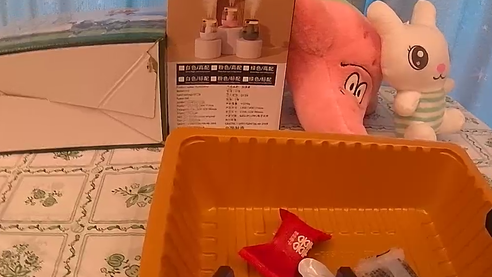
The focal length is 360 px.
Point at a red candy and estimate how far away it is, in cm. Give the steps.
Pixel: (278, 259)
Edge pixels: (262, 274), (308, 225)
Apparent span = sqrt((308 - 262)**2 + (274 - 225)**2) = 67 px
Physical span ~ 5.2 cm
Depth = focal length * physical span / apparent span = 360 * 5.2 / 67 = 27.9 cm
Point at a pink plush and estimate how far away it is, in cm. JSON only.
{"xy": [332, 74], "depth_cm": 41.2}
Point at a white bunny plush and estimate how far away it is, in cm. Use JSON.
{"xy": [413, 59], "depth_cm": 39.3}
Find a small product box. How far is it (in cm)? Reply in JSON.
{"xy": [227, 20], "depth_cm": 34.5}
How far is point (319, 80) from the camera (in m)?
0.41
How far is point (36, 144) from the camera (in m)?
0.34
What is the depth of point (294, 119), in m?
0.46
